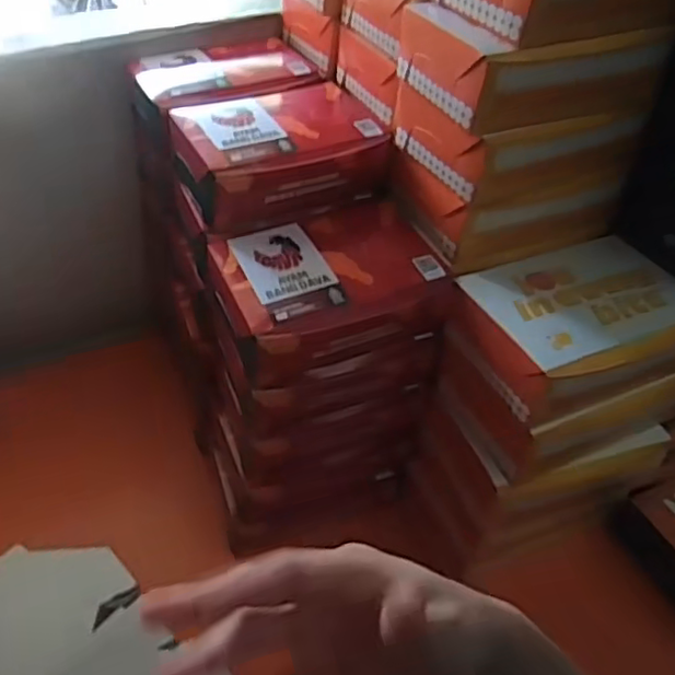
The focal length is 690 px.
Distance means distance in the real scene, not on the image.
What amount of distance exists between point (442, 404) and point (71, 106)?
496 mm

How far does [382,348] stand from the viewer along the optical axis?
1.867ft

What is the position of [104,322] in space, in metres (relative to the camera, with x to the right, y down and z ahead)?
(-0.270, -0.023, 0.782)

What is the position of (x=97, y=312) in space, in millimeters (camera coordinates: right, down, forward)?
(-277, -34, 779)

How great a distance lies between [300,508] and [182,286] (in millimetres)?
260

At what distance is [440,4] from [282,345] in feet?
0.940

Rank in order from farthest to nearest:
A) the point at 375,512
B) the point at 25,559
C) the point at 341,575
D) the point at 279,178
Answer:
the point at 375,512
the point at 25,559
the point at 279,178
the point at 341,575

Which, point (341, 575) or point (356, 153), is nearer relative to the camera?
point (341, 575)

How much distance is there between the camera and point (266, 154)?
552 millimetres

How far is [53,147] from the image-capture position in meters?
0.715

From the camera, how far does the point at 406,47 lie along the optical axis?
524 millimetres

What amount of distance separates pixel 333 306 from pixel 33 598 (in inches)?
15.46

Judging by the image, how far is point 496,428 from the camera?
1.901 feet

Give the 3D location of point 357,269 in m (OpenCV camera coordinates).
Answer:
(0.014, -0.059, 0.553)

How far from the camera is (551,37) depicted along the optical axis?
461mm

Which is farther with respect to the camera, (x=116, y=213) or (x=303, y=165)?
(x=116, y=213)

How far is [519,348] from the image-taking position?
1.690ft

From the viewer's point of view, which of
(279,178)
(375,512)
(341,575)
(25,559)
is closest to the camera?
(341,575)

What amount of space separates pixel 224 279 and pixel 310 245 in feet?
0.257

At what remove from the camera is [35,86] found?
0.680 m

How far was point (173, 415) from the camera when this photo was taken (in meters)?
0.803

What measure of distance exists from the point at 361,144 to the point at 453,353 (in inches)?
7.64

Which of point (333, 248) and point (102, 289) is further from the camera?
point (102, 289)
